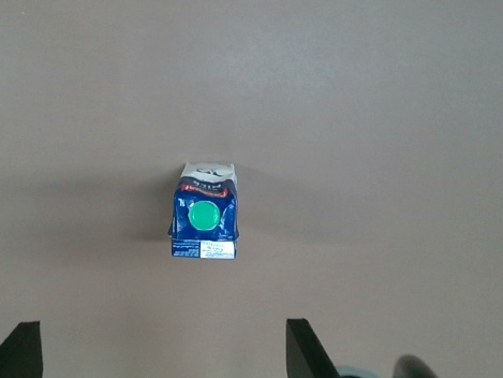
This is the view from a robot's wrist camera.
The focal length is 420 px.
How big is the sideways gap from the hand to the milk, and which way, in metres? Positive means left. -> -0.029
